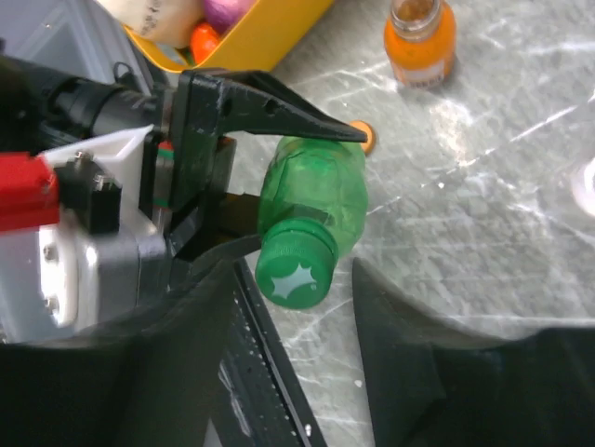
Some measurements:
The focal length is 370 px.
If someone assumed the green cap located at (298,258) was exactly as large as the green bottle located at (312,195), would they underestimate or overestimate the size of the green cap located at (298,258)? Overestimate
If only a small patch of counter is free, is the green bottle located at (312,195) the worse one to put there rather than the green cap located at (298,258)? Yes
